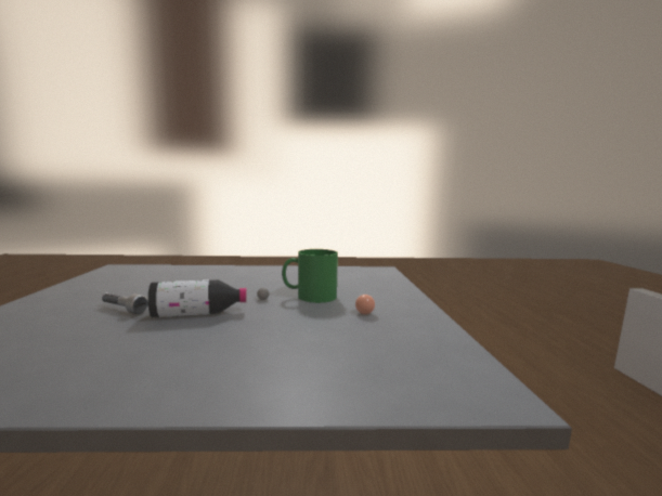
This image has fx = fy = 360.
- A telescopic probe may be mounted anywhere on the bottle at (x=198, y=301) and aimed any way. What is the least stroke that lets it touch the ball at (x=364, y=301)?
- Approx. 218 millimeters
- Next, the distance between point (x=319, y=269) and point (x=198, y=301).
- Approx. 256 millimeters
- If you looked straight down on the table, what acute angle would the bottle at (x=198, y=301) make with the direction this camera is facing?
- Approx. 75 degrees
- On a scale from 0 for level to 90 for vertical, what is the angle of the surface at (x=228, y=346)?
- Approx. 0 degrees
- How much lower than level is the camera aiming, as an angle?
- Approx. 9 degrees
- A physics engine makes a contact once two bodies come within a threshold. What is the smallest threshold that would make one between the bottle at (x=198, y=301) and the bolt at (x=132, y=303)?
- Approx. 16 millimeters
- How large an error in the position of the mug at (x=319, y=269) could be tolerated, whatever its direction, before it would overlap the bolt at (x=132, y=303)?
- Approx. 281 millimeters
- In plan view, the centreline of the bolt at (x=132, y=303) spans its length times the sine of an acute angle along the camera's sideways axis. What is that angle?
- Approx. 67 degrees
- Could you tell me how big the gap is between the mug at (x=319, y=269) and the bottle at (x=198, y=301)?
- Approx. 104 millimeters
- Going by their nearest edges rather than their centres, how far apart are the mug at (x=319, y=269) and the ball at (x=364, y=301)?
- Approx. 82 millimeters
